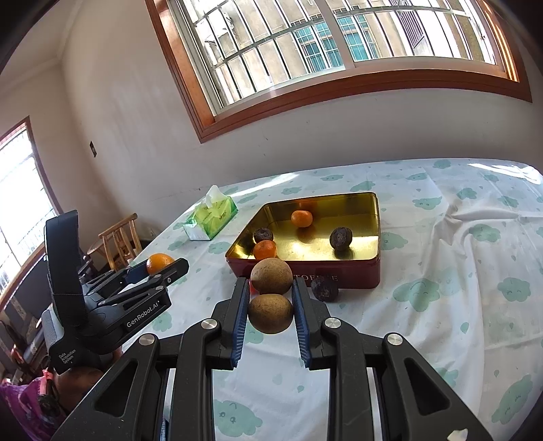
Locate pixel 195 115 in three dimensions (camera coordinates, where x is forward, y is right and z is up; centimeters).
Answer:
(86.3, -36.5, 56.8)

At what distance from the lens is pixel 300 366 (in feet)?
0.627

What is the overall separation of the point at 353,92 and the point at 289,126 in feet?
0.919

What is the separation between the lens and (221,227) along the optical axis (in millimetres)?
534

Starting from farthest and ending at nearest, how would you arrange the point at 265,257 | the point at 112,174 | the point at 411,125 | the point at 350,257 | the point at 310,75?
the point at 112,174
the point at 310,75
the point at 411,125
the point at 265,257
the point at 350,257

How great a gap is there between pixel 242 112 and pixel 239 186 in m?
0.320

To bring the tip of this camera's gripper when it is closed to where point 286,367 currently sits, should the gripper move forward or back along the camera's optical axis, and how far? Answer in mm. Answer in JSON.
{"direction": "forward", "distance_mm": 67}

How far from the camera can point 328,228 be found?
38.4 cm

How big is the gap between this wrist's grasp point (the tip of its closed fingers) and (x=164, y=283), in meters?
0.108

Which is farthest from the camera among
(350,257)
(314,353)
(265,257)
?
(265,257)

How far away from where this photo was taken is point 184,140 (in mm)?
1006

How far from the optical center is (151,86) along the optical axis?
850mm

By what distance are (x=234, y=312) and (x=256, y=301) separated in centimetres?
2.2

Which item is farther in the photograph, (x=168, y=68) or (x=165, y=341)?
(x=168, y=68)

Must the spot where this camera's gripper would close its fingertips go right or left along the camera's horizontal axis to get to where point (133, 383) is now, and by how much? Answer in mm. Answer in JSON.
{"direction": "left", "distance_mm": 45}

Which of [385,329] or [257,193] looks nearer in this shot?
[385,329]

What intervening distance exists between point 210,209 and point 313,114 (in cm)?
49.7

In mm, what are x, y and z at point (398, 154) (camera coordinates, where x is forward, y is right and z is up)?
(592, 447, 267)

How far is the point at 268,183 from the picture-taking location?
70.5 centimetres

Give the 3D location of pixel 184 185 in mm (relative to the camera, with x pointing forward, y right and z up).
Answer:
(1242, -556, 293)

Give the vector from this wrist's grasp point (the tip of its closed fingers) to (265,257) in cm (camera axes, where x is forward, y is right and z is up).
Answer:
(21.9, -0.9, -0.7)

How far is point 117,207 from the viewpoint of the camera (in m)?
2.173

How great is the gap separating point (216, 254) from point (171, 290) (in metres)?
0.126

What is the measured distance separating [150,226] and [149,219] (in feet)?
0.413

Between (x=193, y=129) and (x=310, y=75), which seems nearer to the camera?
(x=310, y=75)

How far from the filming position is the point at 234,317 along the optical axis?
0.273 ft

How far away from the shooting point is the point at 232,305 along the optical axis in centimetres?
9.3
